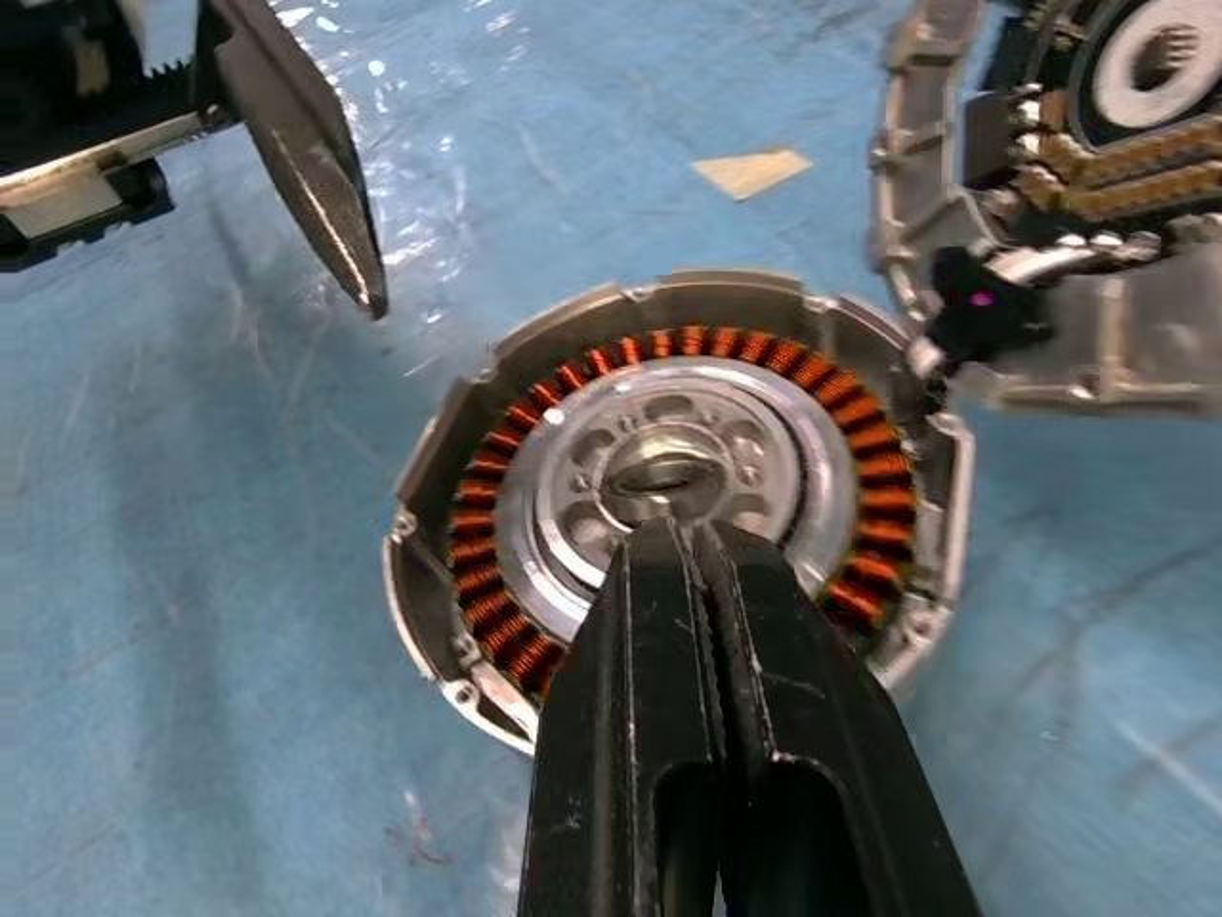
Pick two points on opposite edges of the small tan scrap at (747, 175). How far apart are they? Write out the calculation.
True span: about 2.8 cm
Opposite edges: (711, 181), (813, 166)
Span in the image = sqrt((813 - 711)^2 + (181 - 166)^2) = 103 px
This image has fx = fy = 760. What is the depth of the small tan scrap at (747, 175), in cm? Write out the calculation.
Distance from the camera = focal length * true span / span in the image = 760 * 2.8 / 103 = 20.7 cm
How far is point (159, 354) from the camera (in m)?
0.23
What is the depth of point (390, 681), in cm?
14.9
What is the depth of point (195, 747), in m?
0.15
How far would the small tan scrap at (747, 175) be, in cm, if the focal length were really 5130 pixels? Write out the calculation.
Distance from the camera = focal length * true span / span in the image = 5130 * 2.8 / 103 = 139.5 cm
